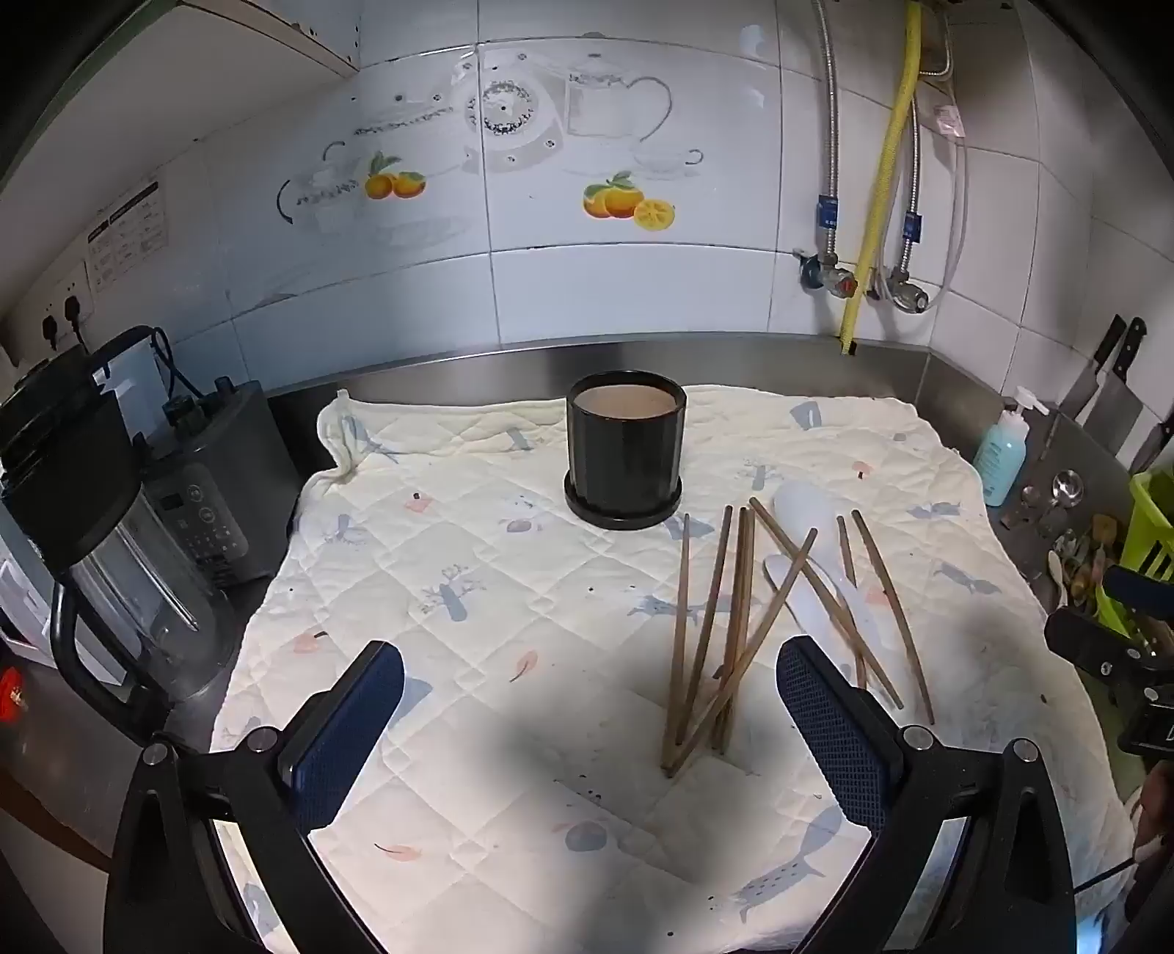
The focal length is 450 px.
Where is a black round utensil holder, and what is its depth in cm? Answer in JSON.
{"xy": [624, 448], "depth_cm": 35.5}
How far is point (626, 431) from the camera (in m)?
0.345
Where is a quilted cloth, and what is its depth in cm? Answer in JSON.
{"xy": [470, 588], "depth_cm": 35.3}
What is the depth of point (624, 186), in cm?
38.2
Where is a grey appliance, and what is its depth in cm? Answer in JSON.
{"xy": [213, 485], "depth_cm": 29.0}
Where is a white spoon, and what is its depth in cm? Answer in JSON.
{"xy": [806, 511], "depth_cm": 41.3}
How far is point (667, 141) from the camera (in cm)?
35.1
